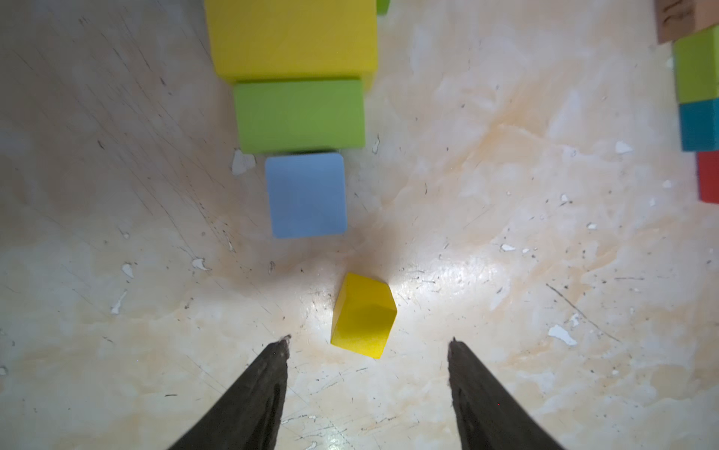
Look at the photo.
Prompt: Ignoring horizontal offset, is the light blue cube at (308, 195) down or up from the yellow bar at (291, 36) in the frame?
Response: Down.

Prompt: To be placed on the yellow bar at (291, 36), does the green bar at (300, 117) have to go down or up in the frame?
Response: Up.

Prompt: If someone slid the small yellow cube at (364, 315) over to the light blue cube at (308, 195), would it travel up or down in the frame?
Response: Up.

